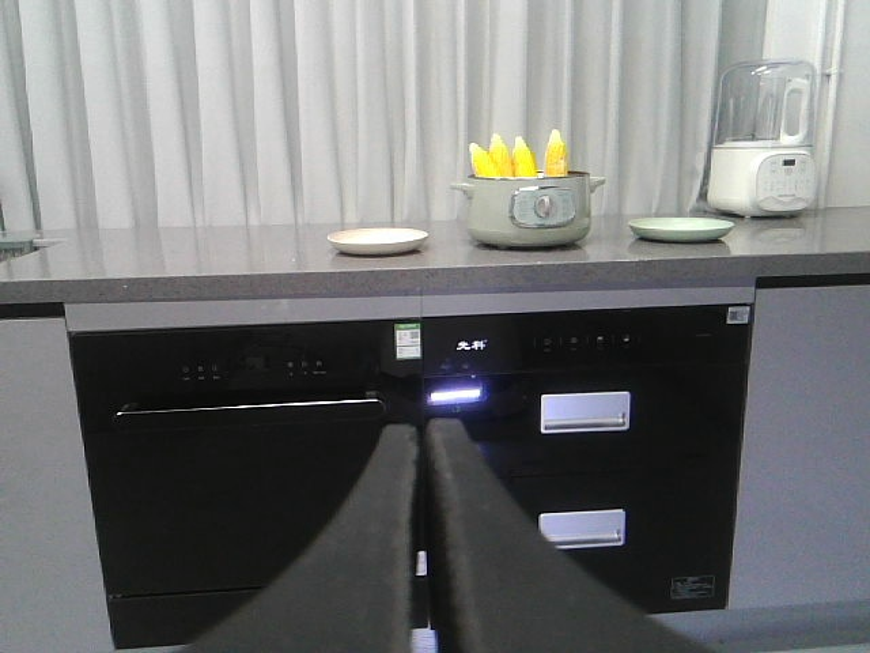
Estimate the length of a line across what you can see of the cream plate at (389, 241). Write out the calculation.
Physical size ≈ 17.2 cm
Endpoints: (329, 241), (423, 241)
Size in the image = 423 − 329 = 94 px
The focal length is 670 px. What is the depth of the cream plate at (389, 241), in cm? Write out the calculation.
Distance = focal length × physical size / size in the image = 670 × 17.2 / 94 = 122.6 cm
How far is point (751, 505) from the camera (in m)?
1.268
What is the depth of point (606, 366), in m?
1.187
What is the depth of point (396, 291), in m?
1.124
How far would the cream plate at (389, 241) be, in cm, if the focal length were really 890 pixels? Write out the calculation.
Distance = focal length × physical size / size in the image = 890 × 17.2 / 94 = 162.9 cm
